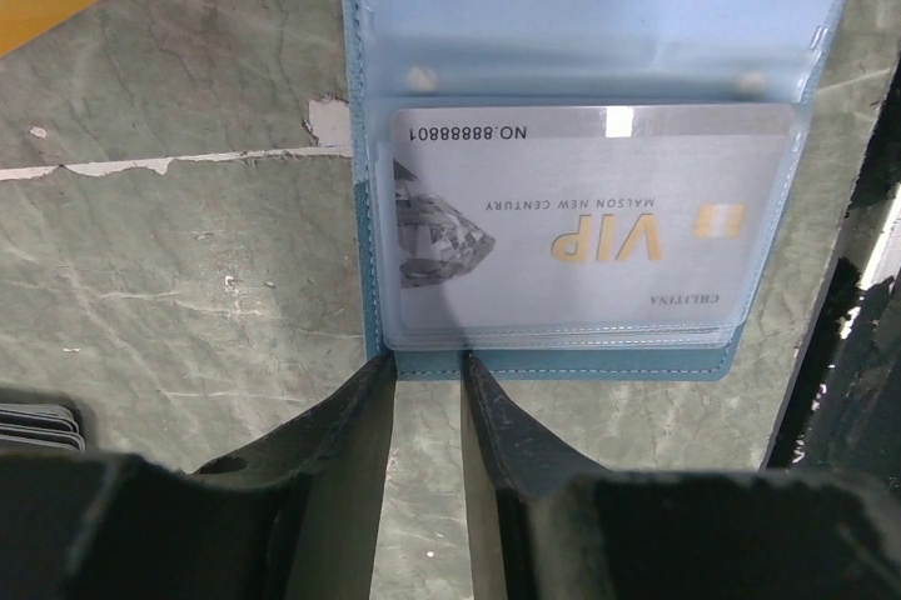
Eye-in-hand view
Figure out the length of the silver credit card near x=587, y=215. Answer in cm. Format: JSON Answer: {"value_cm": 9.0}
The silver credit card near x=587, y=215 — depth? Answer in cm. Format: JSON Answer: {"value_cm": 12.3}
